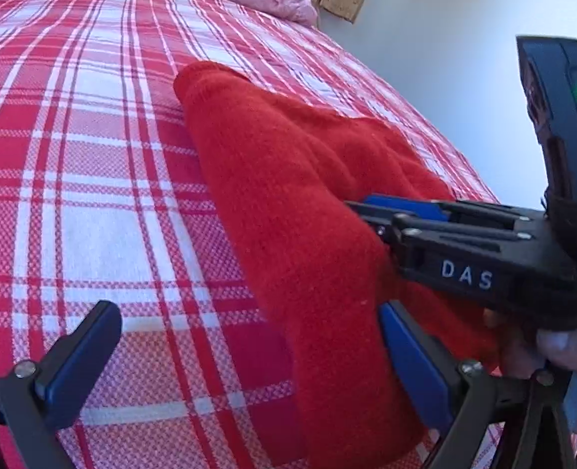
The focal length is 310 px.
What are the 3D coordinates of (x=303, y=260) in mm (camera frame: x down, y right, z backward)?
(10, 6, -111)

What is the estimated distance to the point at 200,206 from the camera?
175mm

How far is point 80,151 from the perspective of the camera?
0.152 m

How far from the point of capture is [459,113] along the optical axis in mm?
1407

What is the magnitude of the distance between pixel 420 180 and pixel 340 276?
0.176 m

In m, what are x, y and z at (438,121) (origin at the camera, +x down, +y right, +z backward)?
(-0.630, 0.895, -1.532)

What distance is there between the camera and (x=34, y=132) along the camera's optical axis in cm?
14.0

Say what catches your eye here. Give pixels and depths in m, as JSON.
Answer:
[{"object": "wall", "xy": [431, 25], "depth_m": 1.449}, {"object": "bed", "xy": [6, 175], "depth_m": 0.113}, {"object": "red knit garment", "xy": [305, 235], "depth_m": 0.117}]

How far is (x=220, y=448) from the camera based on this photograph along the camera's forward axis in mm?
97

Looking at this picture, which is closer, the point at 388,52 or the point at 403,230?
the point at 403,230

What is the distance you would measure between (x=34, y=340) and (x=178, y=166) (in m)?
0.138

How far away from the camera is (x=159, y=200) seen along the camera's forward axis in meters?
0.161

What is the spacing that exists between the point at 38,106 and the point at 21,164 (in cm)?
6.6

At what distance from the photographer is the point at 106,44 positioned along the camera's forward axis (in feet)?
0.840

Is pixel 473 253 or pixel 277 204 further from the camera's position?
pixel 277 204

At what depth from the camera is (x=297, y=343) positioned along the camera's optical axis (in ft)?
0.347

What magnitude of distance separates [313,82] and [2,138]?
44.6 centimetres

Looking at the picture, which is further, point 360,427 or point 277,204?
point 277,204
